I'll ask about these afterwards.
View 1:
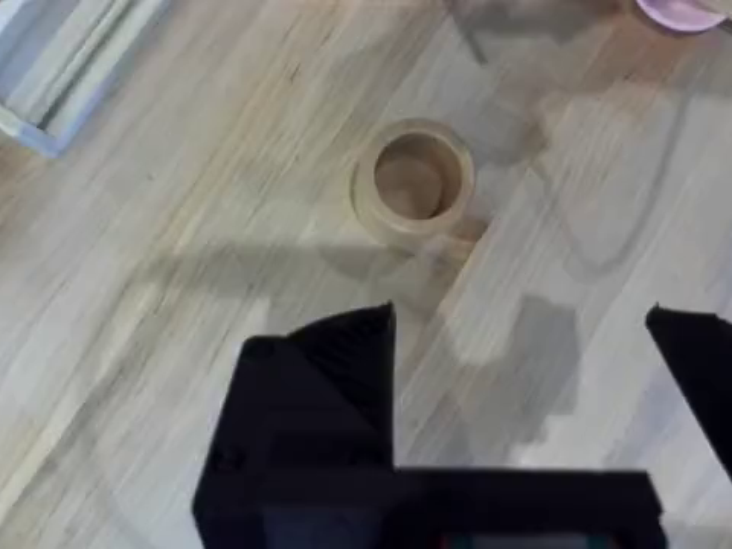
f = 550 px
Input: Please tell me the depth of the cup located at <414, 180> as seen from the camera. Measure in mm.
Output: 324 mm.
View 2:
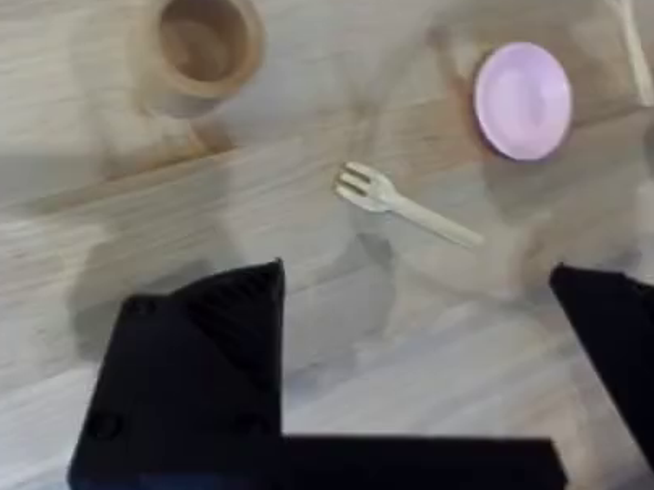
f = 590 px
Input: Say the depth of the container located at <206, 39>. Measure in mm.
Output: 317 mm.
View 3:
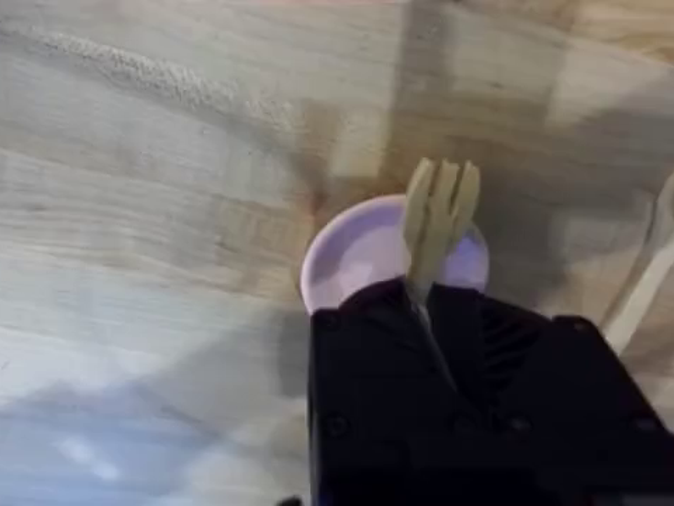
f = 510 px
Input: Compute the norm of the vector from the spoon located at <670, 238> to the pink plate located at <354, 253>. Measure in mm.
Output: 137 mm.
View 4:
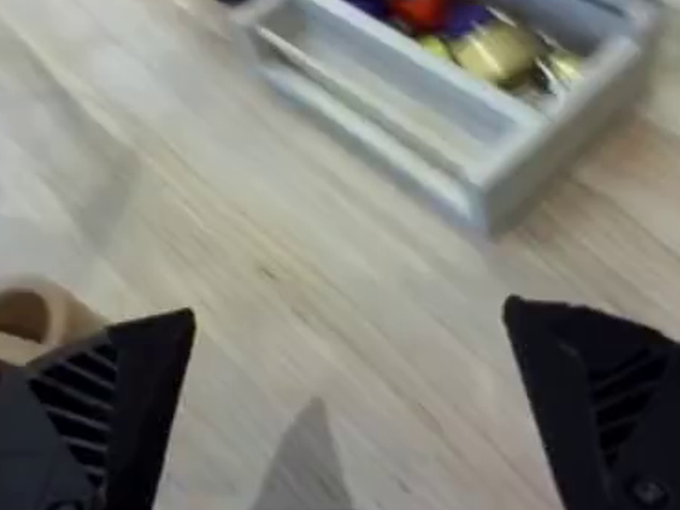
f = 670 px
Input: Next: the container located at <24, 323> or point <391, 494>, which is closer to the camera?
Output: Point <391, 494>.
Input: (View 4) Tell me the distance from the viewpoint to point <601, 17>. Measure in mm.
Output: 295 mm.
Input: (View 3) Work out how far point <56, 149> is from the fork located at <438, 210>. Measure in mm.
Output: 147 mm.
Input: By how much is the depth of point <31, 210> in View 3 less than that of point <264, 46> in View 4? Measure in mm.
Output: 179 mm.
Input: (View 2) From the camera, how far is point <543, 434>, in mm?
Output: 437 mm.
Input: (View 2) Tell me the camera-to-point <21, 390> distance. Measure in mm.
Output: 294 mm.
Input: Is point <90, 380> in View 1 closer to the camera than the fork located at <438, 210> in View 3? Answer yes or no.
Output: No.
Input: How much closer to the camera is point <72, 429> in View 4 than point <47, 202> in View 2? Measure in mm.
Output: 166 mm.
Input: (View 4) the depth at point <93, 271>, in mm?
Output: 354 mm.
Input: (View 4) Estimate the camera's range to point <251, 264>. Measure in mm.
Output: 328 mm.
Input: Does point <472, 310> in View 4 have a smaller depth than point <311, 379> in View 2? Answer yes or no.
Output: Yes.
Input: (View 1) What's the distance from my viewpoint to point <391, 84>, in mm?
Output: 335 mm.
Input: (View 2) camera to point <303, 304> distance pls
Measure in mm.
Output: 357 mm.
